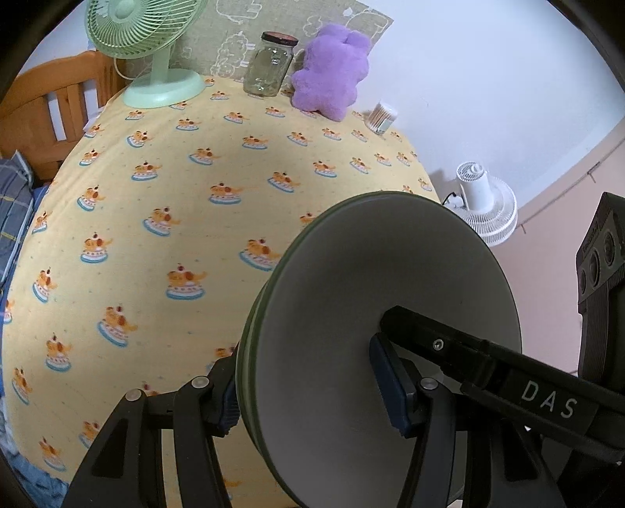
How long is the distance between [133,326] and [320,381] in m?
0.176

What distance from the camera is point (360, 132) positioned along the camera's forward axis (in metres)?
0.456

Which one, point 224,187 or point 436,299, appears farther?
point 224,187

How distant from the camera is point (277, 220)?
0.893 ft

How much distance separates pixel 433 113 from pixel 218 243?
672 millimetres

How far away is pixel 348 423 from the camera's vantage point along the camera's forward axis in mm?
104

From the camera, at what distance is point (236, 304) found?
21.5cm

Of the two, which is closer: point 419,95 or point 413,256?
point 413,256

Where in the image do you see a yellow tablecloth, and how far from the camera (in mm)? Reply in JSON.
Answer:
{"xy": [164, 188], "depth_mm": 229}

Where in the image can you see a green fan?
(156, 47)

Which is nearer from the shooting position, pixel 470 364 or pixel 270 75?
pixel 470 364

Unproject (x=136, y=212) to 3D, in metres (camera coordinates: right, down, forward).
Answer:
(-0.195, -0.065, 0.204)

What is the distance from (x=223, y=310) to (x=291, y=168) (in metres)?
0.220

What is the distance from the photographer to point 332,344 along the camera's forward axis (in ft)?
0.365

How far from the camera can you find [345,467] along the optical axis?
8.3cm

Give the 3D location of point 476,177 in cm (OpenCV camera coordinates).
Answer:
(46.4, -27.3, 53.5)

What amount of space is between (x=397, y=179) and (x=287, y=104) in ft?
0.895

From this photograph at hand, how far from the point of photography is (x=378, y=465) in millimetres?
89

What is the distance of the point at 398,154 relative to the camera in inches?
19.02
